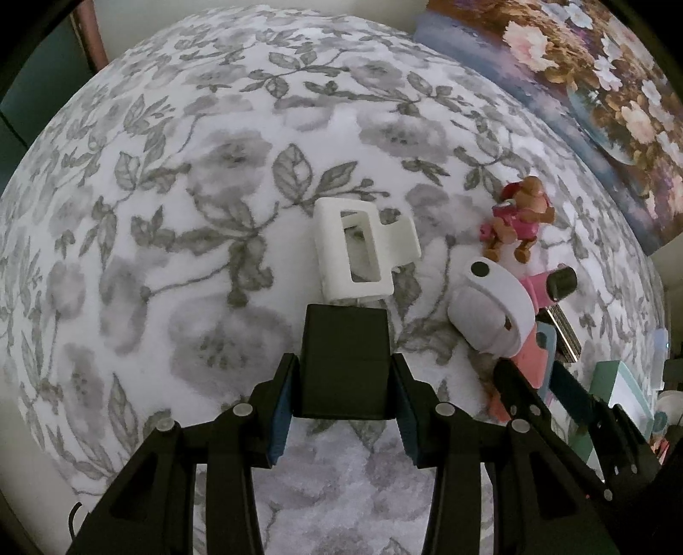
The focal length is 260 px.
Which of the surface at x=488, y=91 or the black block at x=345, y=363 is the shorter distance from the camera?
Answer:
The black block at x=345, y=363.
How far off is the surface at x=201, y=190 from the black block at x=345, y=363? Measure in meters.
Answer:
0.143 m.
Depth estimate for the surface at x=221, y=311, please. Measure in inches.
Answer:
5.3 in.
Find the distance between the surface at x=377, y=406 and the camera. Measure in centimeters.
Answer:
9.9 cm.
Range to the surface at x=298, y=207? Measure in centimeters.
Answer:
15.5 cm.
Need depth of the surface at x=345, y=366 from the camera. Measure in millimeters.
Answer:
104 mm.
